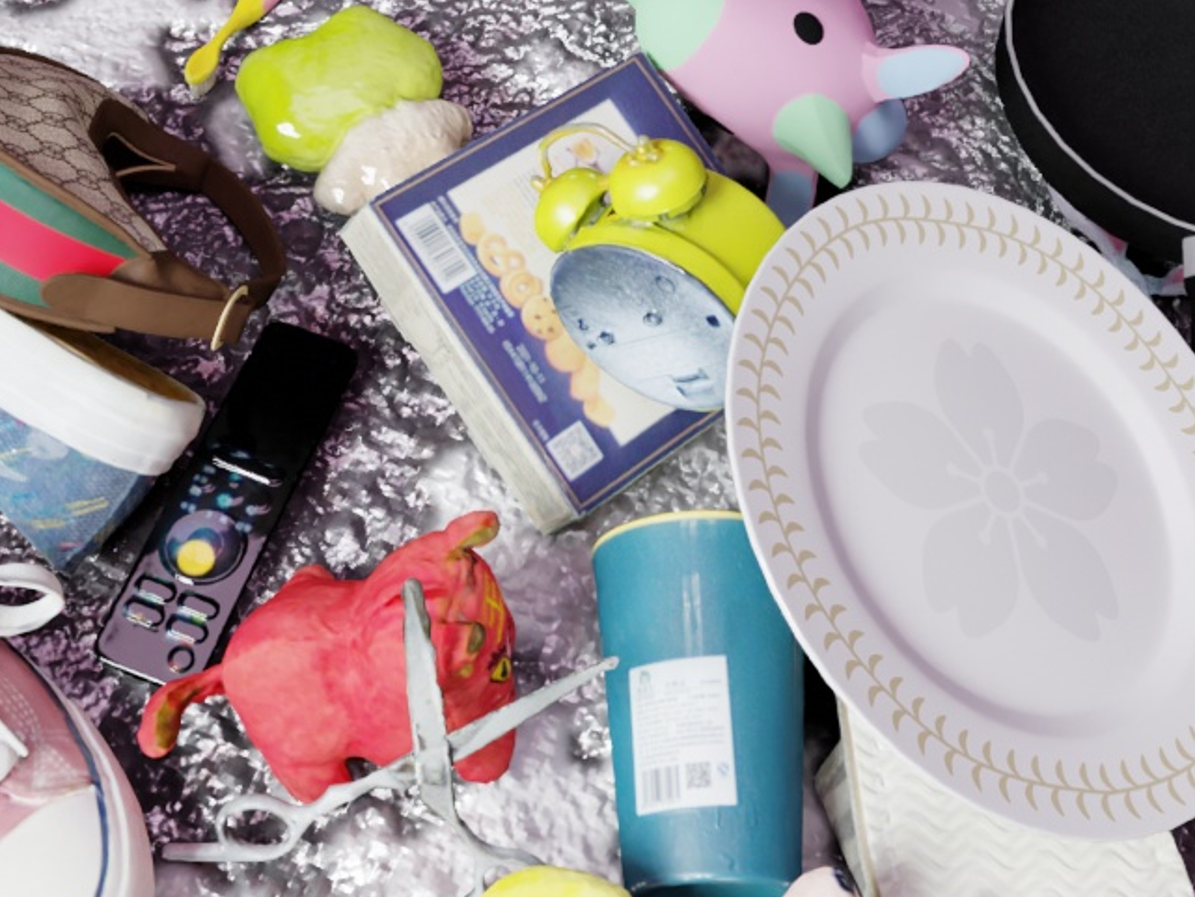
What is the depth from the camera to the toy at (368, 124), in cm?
73.5
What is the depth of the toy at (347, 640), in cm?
57.1
